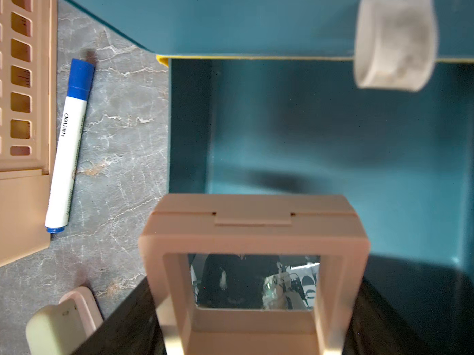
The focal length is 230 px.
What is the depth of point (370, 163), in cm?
15.9
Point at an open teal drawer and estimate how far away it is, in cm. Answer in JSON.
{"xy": [424, 179], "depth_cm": 15.2}
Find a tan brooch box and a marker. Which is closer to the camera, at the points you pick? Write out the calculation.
Tan brooch box: at (254, 232), depth ≈ 6.6 cm
Marker: at (65, 147), depth ≈ 19.9 cm
Compare the depths: 6.6 < 19.9
Closer to the camera: tan brooch box
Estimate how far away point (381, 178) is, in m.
0.158
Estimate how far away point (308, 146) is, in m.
0.168
